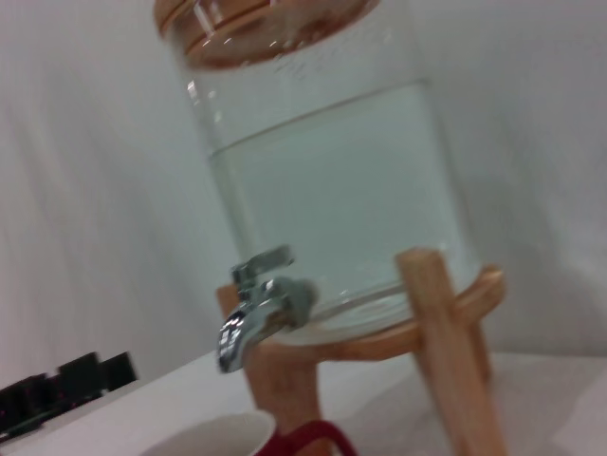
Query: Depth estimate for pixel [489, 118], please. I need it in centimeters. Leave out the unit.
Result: 44.9
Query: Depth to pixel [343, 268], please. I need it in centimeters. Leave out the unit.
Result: 33.1
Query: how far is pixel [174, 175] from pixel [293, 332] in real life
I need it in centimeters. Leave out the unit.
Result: 51.1
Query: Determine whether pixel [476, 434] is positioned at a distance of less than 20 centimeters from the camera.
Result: No.
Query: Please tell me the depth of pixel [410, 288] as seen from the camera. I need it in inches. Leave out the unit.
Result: 11.9
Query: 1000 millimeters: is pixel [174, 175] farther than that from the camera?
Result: No.
